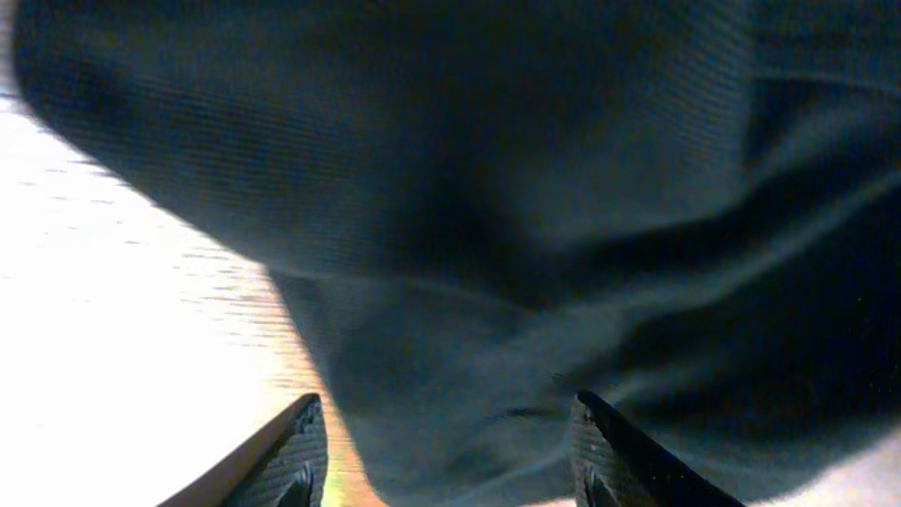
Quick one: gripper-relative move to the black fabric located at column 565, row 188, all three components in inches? 0.9 inches to the right, 1.8 inches up, 0.5 inches forward
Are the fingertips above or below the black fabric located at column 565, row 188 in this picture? below
